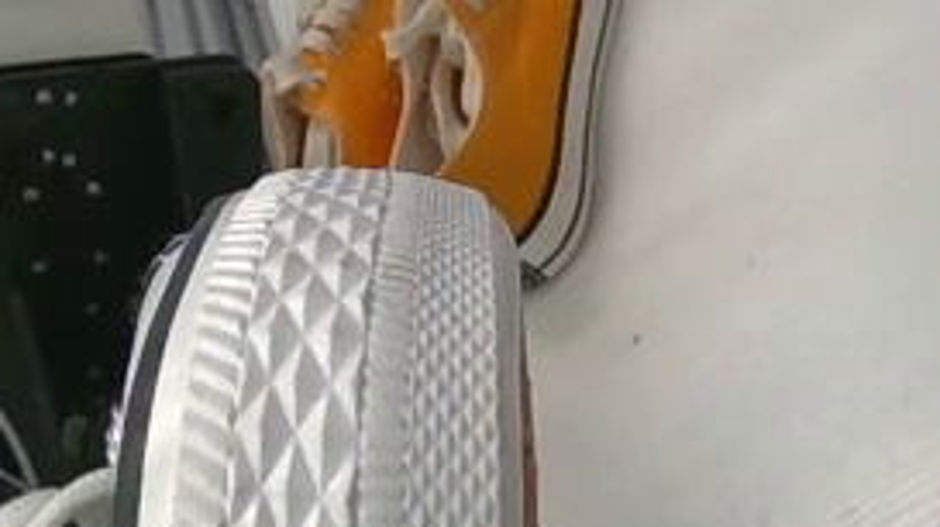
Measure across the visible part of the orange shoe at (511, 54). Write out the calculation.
Real size ≈ 8.9 cm
Endpoints: (390, 37), (602, 67)
Apparent size = √((602 - 390)² + (67 - 37)²) = 214 px
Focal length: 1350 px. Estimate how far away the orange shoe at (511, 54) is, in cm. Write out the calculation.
Depth = focal length × real size / apparent size = 1350 × 8.9 / 214 = 56.1 cm
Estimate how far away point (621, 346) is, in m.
0.493
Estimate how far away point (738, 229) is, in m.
0.484
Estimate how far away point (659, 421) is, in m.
0.466
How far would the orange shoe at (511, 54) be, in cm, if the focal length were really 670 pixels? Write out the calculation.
Depth = focal length × real size / apparent size = 670 × 8.9 / 214 = 27.9 cm
